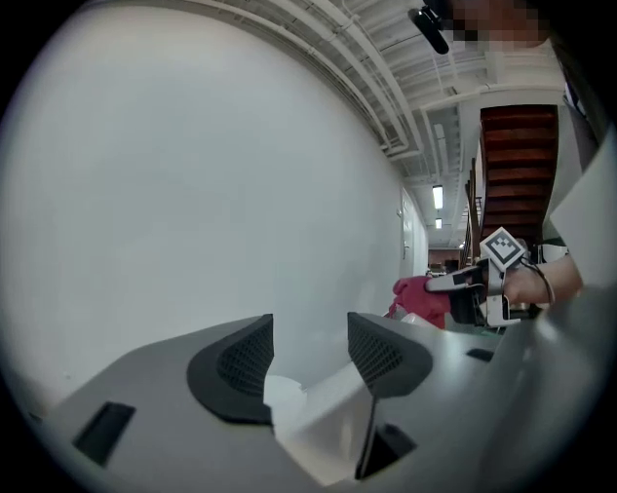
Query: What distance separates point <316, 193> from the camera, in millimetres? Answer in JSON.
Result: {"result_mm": 772}
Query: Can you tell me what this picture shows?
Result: A fisheye view from a gripper with two dark fingers facing a plain white wall, with someone's arm and another gripping device off to the right.
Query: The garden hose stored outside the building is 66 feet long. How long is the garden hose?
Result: 66 feet
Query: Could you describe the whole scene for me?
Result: A big, blank white wall fills much of the view, with two dark ridged gripper fingers in front of it. To the right, a hand-held device with a patterned marker is next to something pinkish-red. Behind that are a reddish-brown staircase seen from below, white pipes along the ceiling and some bright lights.
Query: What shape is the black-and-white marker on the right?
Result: Square, tilted like a diamond
